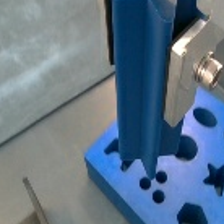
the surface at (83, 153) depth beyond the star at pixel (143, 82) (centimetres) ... 35.8
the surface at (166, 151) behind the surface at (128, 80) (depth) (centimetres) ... 3.5
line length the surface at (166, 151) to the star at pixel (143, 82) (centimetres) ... 5.2
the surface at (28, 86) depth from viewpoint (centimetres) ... 55.0
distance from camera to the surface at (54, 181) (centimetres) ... 47.0
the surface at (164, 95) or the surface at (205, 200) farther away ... surface at (205, 200)
